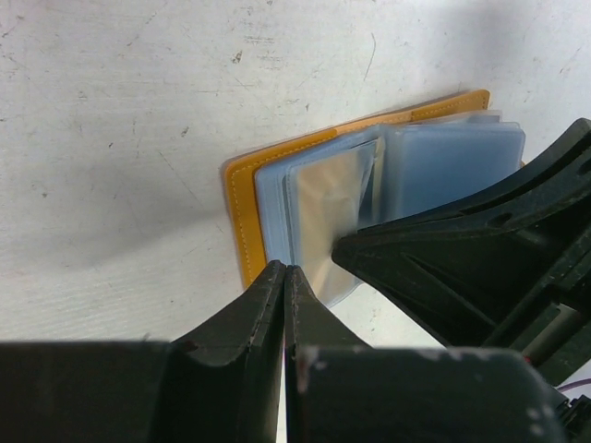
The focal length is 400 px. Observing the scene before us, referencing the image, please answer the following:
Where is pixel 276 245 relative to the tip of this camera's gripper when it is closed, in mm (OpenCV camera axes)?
(-5, -8, 41)

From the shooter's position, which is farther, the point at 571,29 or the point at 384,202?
the point at 571,29

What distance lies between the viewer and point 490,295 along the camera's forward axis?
0.545 ft

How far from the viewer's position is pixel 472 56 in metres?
0.215

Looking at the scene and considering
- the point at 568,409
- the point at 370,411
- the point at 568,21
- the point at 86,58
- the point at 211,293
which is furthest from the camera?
the point at 568,409

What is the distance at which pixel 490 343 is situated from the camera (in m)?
0.162

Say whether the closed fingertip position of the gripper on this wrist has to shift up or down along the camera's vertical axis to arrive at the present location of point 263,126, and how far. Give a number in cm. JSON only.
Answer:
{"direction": "up", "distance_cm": 5.8}

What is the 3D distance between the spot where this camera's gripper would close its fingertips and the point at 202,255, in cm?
4.9

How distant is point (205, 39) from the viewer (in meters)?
0.141

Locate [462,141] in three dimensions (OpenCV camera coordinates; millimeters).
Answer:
(84, -40, 201)

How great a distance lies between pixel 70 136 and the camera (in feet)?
0.433

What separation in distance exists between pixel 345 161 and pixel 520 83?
14.2cm

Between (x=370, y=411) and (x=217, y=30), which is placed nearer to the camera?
(x=370, y=411)

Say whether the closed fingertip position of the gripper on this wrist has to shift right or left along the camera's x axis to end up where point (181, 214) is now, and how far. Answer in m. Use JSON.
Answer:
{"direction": "left", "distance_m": 0.043}

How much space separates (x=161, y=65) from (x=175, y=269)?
85 mm

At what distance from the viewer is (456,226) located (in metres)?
0.162

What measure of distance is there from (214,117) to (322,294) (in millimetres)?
114

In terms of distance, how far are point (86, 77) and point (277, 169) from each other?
0.258 feet

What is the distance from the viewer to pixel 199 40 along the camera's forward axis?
0.459 ft

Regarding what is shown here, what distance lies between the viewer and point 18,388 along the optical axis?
0.100 ft

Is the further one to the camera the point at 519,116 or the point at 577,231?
the point at 519,116

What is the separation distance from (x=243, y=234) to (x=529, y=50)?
205mm

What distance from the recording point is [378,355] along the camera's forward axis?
32 millimetres

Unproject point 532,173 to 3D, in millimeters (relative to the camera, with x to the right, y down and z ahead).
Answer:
(97, -19, 162)

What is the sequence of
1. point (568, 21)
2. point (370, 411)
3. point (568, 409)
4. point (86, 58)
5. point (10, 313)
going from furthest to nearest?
point (568, 409), point (568, 21), point (10, 313), point (86, 58), point (370, 411)

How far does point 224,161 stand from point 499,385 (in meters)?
0.147

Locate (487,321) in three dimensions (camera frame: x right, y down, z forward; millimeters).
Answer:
(80, 42, 164)
